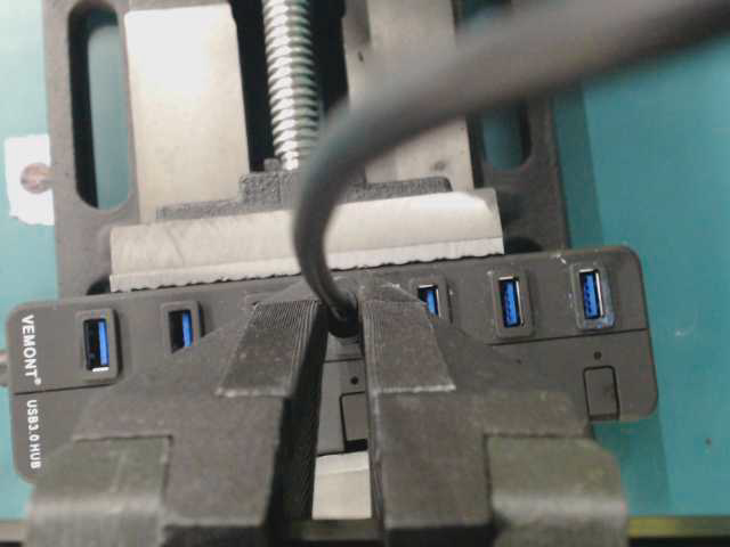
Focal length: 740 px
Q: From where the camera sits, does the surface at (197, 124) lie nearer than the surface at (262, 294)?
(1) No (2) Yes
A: 1
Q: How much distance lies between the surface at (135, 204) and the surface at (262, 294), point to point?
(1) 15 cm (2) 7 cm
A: 2
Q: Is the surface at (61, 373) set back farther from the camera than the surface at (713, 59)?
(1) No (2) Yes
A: 1
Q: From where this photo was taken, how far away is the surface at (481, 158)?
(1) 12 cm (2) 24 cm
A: 2
